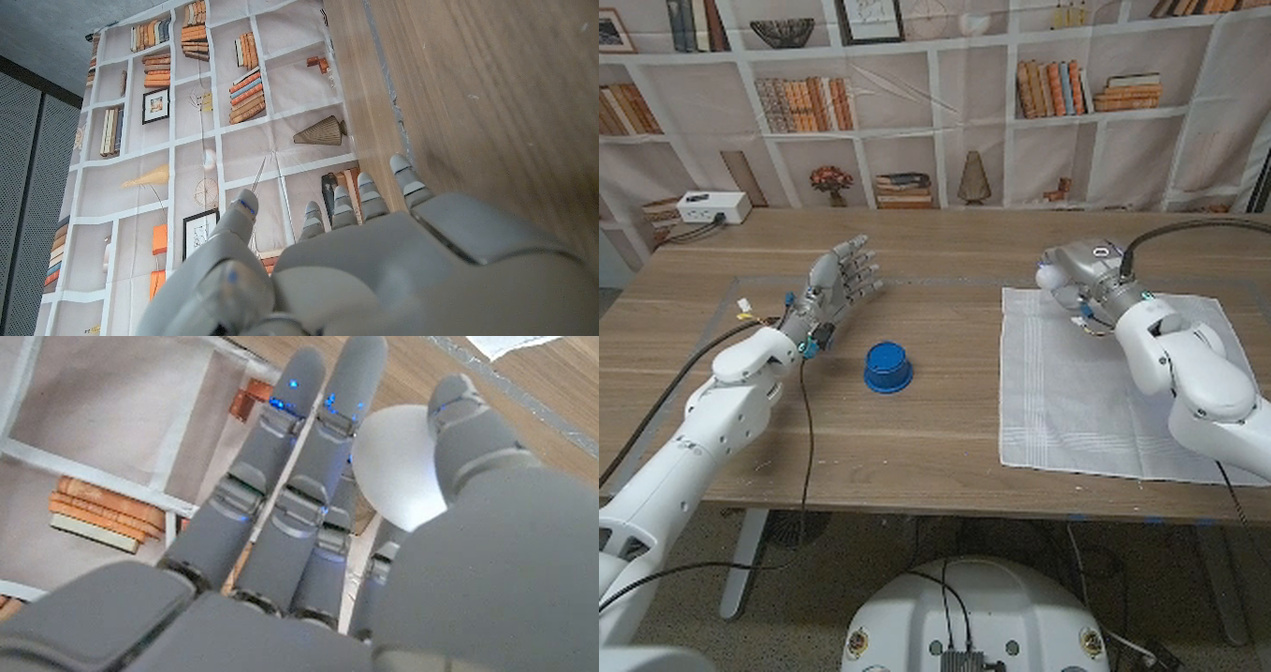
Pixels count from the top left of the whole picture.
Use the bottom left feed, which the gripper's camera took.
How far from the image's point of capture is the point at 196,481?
1.616 ft

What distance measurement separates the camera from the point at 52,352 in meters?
0.453

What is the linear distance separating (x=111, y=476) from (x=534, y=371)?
1.464ft

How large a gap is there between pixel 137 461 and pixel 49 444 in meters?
0.094

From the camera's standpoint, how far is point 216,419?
1.618 feet

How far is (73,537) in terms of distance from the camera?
1.541 feet

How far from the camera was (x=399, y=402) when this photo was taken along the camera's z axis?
1.393ft

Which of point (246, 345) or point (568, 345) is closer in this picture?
point (568, 345)

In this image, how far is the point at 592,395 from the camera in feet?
0.873

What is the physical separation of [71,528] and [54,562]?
1.70 inches

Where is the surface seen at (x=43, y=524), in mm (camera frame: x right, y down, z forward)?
(-298, 24, 463)

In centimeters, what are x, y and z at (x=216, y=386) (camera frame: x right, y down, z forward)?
(-10.2, -13.4, 49.0)

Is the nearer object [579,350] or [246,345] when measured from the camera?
[579,350]

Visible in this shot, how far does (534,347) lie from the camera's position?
0.251m

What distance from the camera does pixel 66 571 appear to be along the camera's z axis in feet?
1.544

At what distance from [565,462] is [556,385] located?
0.136 metres
